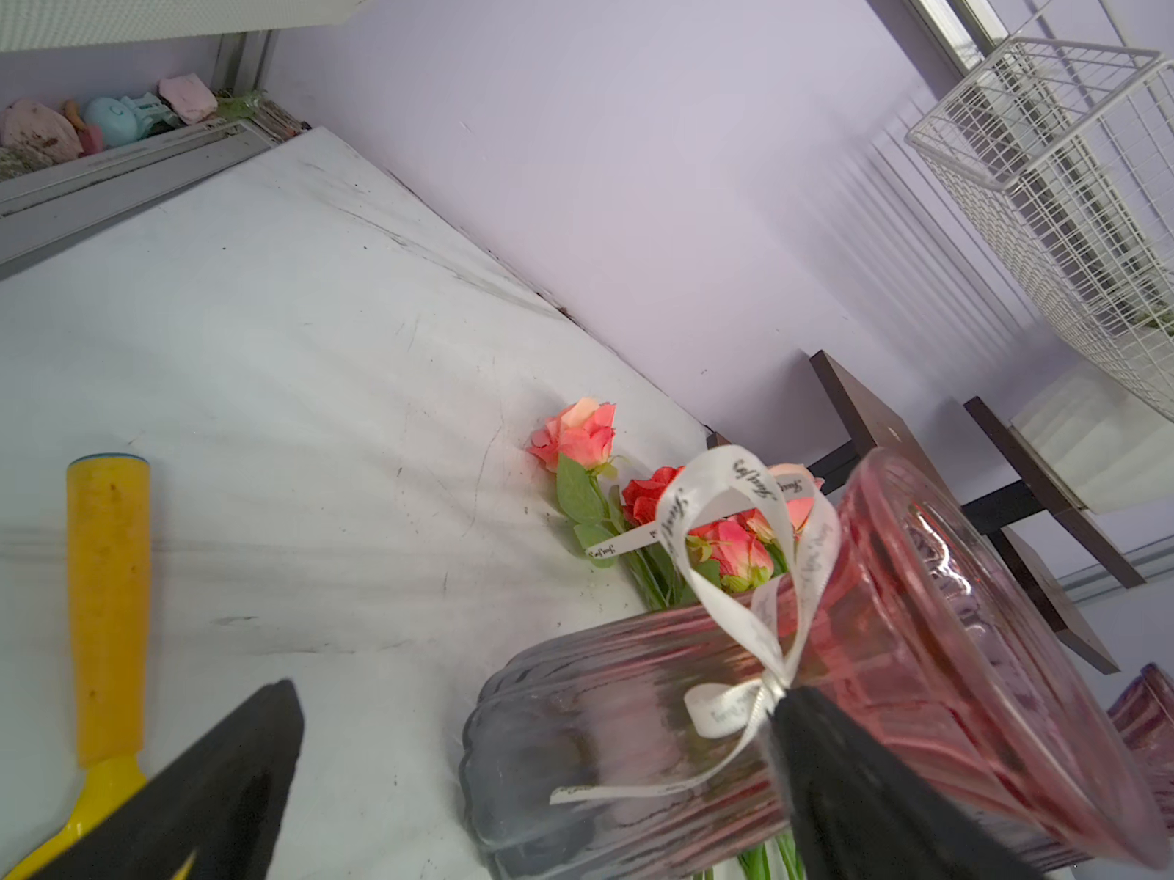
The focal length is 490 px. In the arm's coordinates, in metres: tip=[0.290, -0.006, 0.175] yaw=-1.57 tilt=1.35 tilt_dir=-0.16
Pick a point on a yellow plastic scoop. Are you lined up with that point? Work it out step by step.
Yellow plastic scoop: pixel (108, 481)
Going straight down, the gripper lands at: (286, 856)
Gap right in the picture ≈ -0.111 m
Gap up in the picture ≈ 0.090 m
Picture right, in the arm's axes = (cos(yaw), sin(yaw)) = (cos(-1.57), sin(-1.57)) = (0.001, -1.000)
Picture up, in the arm's axes = (-sin(yaw), cos(yaw)) = (1.000, 0.001)
Move = gap right × picture right + gap up × picture up = -0.111 × (0.001, -1.000) + 0.090 × (1.000, 0.001) = (0.090, 0.111) m
Goal = tip + move = (0.290, -0.006) + (0.090, 0.111) = (0.380, 0.105) m
Distance to move = √(0.090² + 0.111²) = 0.143 m
Lined up (within 0.02 m)? 0.143 ≥ 0.02, so no
